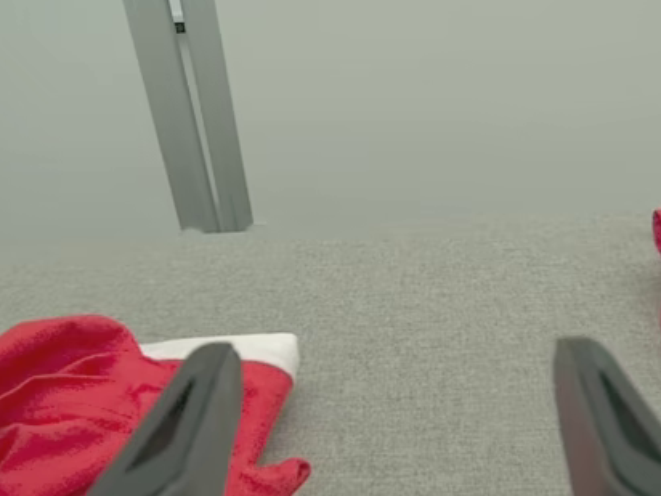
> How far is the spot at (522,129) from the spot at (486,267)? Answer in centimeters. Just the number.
38.2
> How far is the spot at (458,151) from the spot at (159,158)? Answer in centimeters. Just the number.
29.6
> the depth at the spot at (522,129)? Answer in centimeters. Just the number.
76.0
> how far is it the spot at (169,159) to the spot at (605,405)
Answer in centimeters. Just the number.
74.6
